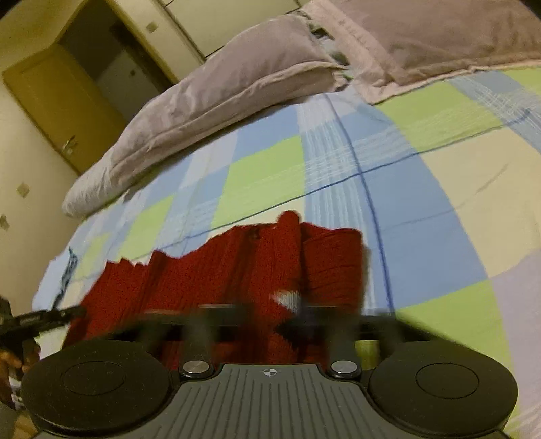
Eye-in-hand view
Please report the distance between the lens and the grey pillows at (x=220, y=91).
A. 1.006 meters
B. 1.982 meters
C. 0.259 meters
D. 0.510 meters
D. 0.510 meters

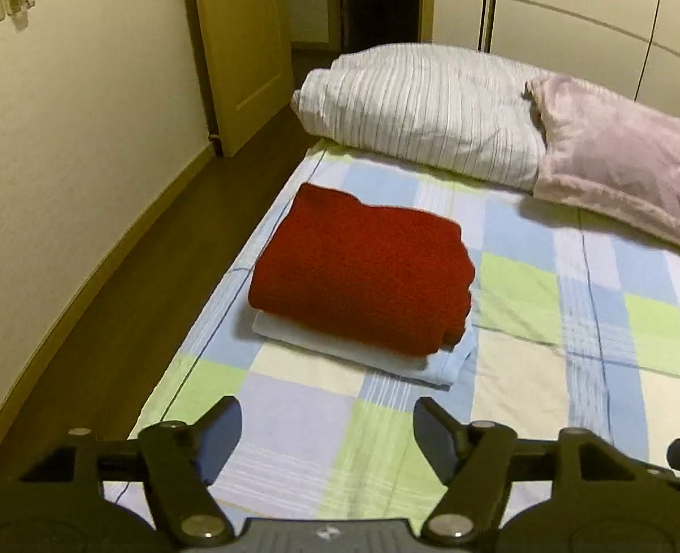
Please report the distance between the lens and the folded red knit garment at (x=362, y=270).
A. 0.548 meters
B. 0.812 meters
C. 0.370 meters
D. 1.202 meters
A. 0.548 meters

